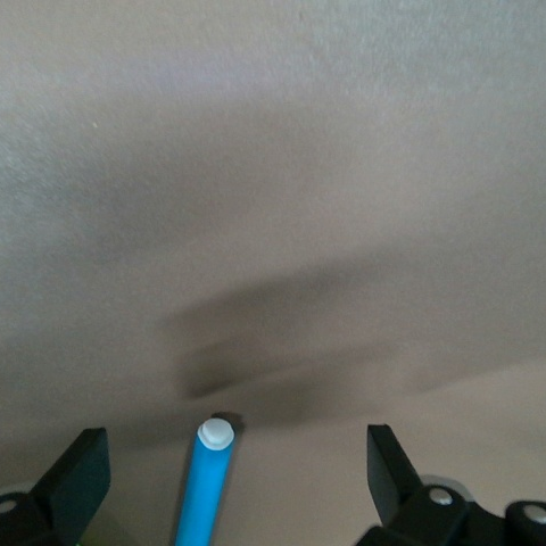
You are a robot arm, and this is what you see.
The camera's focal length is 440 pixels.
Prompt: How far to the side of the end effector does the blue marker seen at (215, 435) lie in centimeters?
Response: Left: 1.1 centimeters

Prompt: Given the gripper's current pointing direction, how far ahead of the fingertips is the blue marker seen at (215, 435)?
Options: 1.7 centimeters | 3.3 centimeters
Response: 1.7 centimeters

